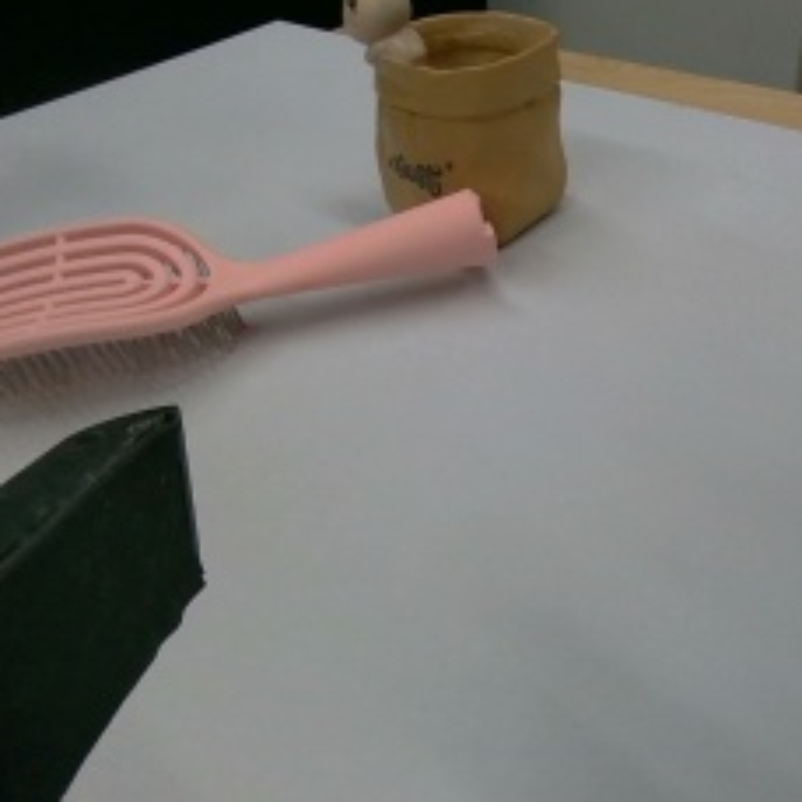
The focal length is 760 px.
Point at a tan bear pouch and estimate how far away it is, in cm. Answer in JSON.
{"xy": [471, 103], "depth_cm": 28.6}
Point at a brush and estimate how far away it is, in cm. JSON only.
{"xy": [92, 302], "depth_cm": 26.8}
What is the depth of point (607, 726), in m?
0.17
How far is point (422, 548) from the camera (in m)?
0.21
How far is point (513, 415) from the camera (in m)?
0.25
